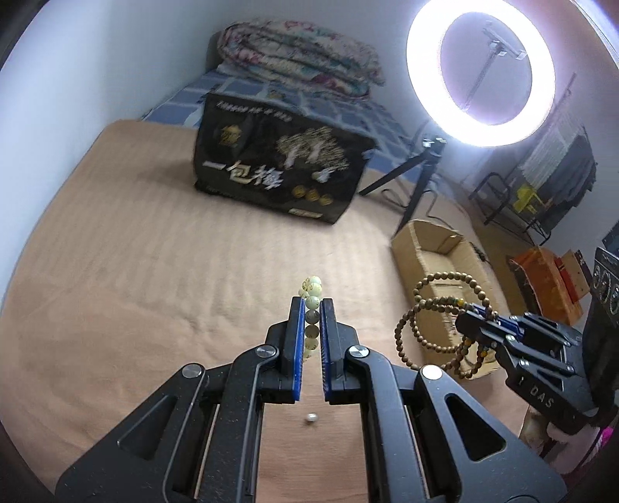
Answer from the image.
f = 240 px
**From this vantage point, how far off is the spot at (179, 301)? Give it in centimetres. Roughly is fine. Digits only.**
22

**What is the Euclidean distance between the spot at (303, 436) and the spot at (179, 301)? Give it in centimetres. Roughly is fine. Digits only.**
19

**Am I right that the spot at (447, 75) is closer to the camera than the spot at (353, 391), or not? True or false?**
False

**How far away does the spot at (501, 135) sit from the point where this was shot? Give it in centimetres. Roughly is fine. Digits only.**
27

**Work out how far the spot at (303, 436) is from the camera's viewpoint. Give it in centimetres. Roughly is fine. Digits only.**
18

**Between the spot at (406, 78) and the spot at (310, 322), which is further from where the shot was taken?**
spot at (406, 78)

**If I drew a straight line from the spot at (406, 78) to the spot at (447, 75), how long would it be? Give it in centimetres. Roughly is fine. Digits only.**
142

